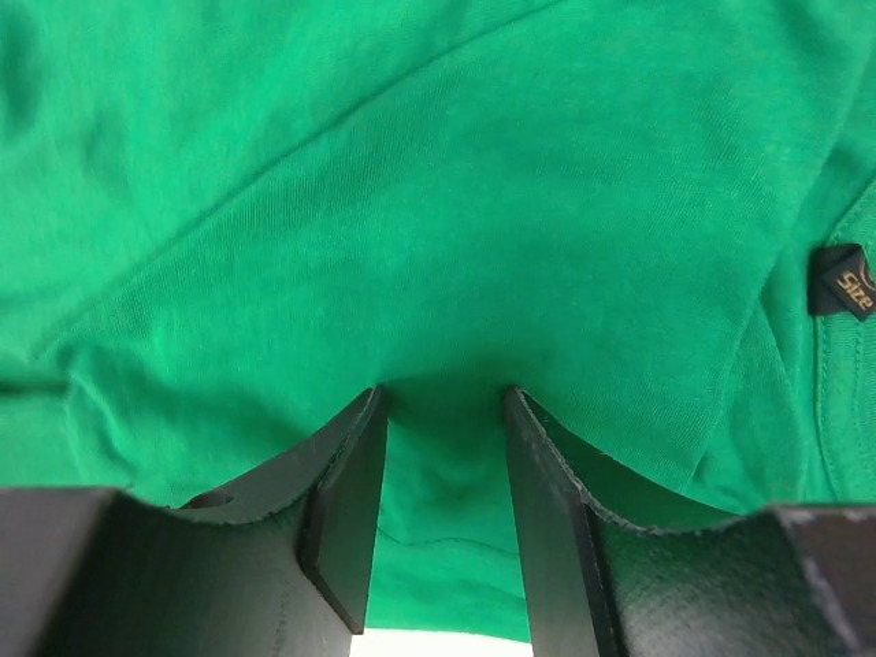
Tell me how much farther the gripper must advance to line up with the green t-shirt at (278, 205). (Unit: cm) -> Approximately 3 centimetres.
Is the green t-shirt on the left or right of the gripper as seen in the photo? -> Left.
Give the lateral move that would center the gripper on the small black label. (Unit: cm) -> Right by 9 centimetres.
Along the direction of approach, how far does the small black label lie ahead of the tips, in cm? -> Approximately 1 centimetre.
